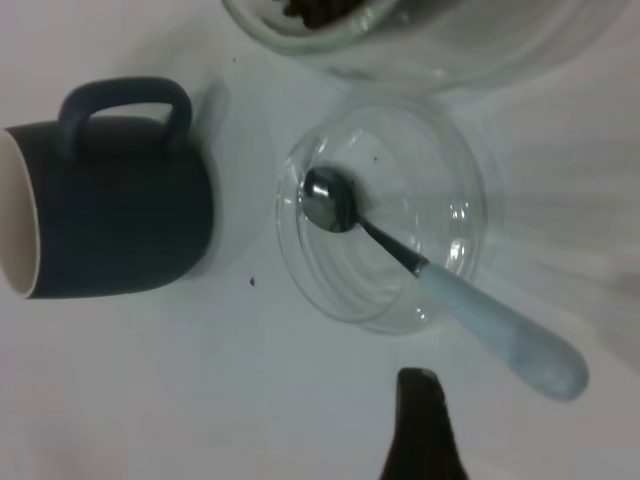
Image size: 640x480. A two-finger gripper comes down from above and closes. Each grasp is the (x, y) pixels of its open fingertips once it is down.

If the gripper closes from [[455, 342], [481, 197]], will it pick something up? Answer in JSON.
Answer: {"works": true}

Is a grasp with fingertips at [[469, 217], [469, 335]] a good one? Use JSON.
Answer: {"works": true}

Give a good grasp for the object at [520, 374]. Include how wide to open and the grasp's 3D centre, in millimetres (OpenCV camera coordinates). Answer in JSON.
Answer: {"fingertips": [[467, 345], [567, 235]], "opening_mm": 47, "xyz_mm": [56, 14, 171]}

